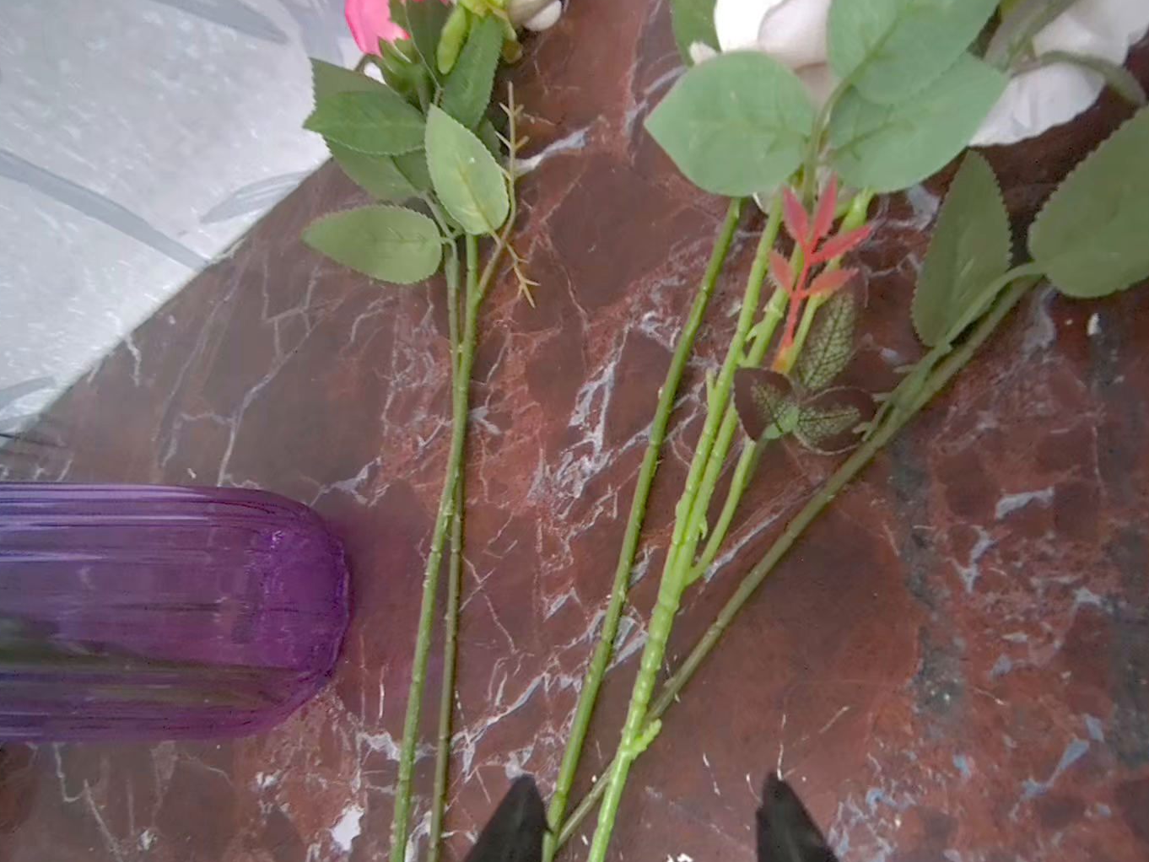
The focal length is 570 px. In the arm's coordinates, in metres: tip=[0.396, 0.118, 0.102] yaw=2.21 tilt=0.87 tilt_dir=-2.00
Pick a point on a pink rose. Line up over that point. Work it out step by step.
Pink rose: at (372, 26)
Where the gripper would land: (788, 731)
Offset right in the picture ≈ -0.178 m
Offset up in the picture ≈ 0.315 m
Picture right, in the arm's axes = (cos(yaw), sin(yaw)) = (cos(2.21), sin(2.21)) = (-0.597, 0.803)
Picture up, in the arm's axes = (-sin(yaw), cos(yaw)) = (-0.803, -0.597)
Move = offset right × picture right + offset up × picture up = -0.178 × (-0.597, 0.803) + 0.315 × (-0.803, -0.597) = (-0.147, -0.331) m
New position = tip + move = (0.396, 0.118) + (-0.147, -0.331) = (0.249, -0.213) m
Distance to move = √((-0.147)² + (-0.331)²) = 0.362 m
Lined up to begin with (within 0.02 m)? 0.362 ≥ 0.02, so no
